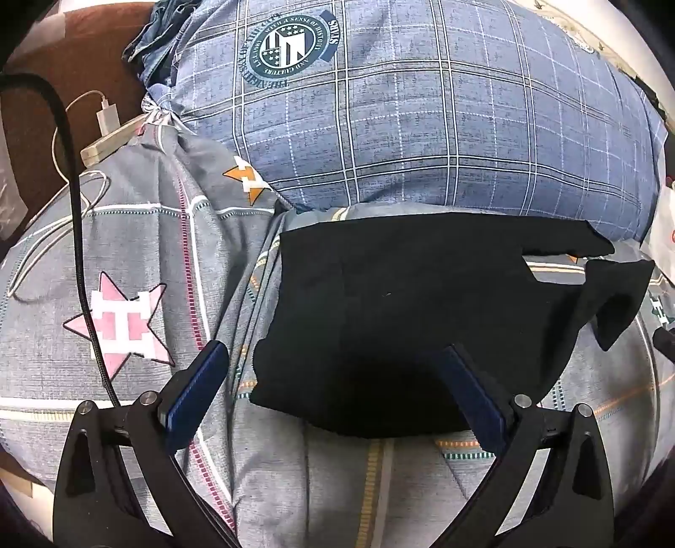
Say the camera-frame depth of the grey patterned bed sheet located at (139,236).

20.9cm

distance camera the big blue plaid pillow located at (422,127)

31.9cm

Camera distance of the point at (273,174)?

37.3cm

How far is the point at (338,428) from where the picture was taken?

16.5cm

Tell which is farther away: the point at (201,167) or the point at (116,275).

the point at (201,167)

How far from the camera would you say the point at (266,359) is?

20.8cm

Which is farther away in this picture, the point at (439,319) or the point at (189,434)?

the point at (439,319)

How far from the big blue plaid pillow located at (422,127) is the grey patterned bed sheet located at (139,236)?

38.7cm

